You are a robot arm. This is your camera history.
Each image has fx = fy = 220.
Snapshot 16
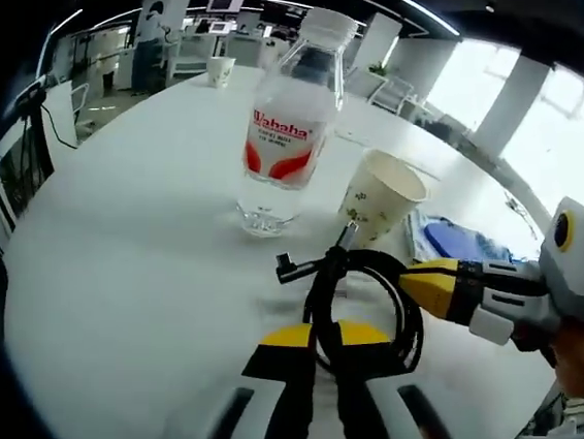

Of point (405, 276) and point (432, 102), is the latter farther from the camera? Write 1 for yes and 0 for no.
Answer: 1
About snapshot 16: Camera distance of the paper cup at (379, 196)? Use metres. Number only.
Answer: 0.164
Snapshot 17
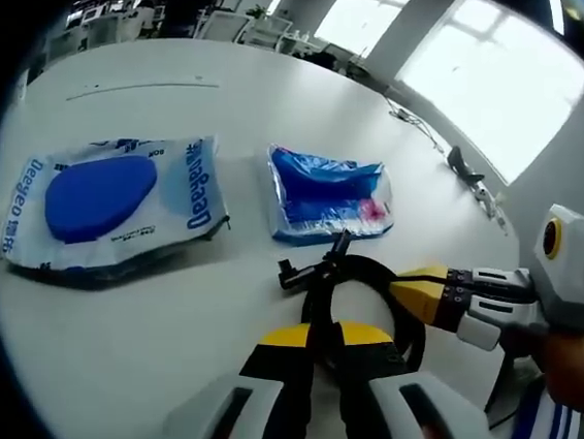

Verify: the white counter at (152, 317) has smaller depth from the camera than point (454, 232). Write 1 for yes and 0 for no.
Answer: 1
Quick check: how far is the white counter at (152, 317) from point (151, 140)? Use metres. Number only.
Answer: 0.150
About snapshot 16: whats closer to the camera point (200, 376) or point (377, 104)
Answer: point (200, 376)
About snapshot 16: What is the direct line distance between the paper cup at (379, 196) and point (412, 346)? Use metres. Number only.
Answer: 0.125
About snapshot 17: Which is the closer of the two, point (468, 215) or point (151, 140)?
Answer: point (151, 140)
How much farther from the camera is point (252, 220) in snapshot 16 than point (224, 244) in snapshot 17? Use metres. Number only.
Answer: 0.045
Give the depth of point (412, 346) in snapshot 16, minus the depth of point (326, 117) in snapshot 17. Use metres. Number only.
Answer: -0.233
